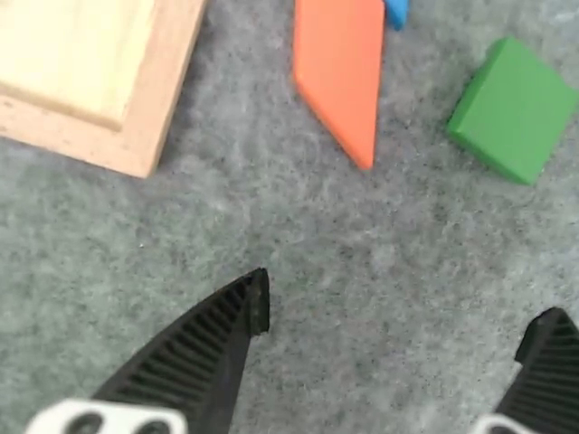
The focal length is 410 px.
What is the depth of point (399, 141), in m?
0.135
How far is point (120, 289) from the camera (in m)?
0.120
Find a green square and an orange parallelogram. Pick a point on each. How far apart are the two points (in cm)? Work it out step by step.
Green square: at (511, 108), depth ≈ 13.2 cm
Orange parallelogram: at (339, 73), depth ≈ 11.8 cm
Offset in the image plane ≈ 5.7 cm
Depth offset = 13.2 - 11.8 = 1.4 cm
Distance = √(offset in the image plane² + depth offset²) = √(5.7² + 1.4²) = 5.9 cm
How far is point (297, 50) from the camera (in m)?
0.116
